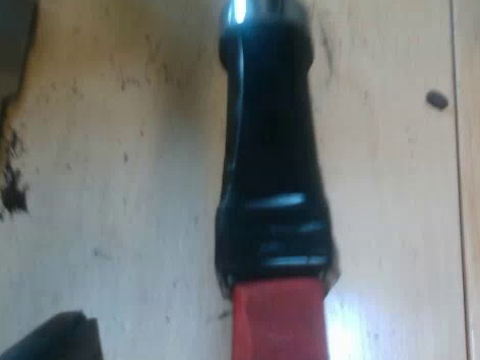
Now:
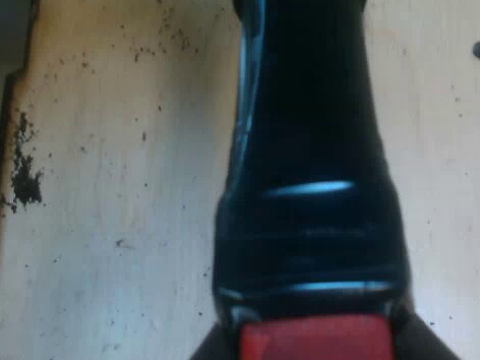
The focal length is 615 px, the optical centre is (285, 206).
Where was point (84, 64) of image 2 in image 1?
[75, 90]
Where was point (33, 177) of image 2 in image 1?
[20, 189]
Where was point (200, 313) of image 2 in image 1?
[168, 318]
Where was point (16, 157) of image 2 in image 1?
[6, 170]
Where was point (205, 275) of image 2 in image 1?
[175, 284]
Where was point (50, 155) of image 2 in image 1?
[37, 170]
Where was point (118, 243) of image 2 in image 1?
[95, 252]
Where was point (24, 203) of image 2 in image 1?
[11, 213]
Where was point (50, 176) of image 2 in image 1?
[36, 189]
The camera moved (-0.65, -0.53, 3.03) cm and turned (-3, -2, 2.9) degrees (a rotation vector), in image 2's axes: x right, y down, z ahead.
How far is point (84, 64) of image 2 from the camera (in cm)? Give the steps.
Same point in image 1: (75, 90)
Lens distortion: small
With the camera's turn undone = (75, 90) rotated by (3, 2, -2.9) degrees = (90, 68)
Disparity in x = 90 - 84 = 6 px, too small to triangulate
Depth by eye ≈ 30.9 cm
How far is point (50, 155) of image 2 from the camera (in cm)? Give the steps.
Same point in image 1: (37, 170)
Lens distortion: small
With the camera's turn undone = (37, 170) rotated by (3, 2, -2.9) degrees = (58, 150)
Disparity in x = 58 - 50 = 8 px, too small to triangulate
Depth by eye ≈ 29.4 cm
